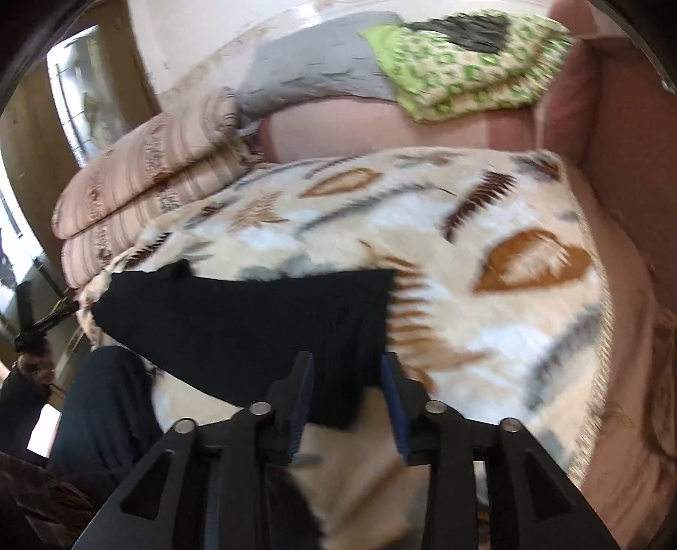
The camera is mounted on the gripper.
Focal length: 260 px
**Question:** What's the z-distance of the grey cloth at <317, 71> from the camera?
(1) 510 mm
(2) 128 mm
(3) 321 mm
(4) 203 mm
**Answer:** 1

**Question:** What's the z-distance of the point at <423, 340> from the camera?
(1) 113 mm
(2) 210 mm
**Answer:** 2

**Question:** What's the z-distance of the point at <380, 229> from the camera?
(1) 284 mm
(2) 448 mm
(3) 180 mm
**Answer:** 1

